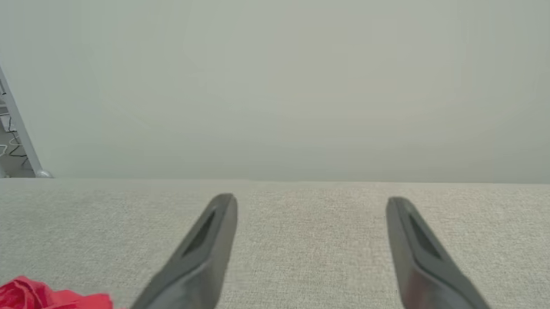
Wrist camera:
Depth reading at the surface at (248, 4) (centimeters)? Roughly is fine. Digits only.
60
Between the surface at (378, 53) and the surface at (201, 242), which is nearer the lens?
surface at (201, 242)
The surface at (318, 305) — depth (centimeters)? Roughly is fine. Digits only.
28
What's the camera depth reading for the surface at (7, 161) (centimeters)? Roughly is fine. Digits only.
168
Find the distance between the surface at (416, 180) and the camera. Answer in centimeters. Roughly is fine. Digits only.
66
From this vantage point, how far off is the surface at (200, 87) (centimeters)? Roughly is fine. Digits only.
69
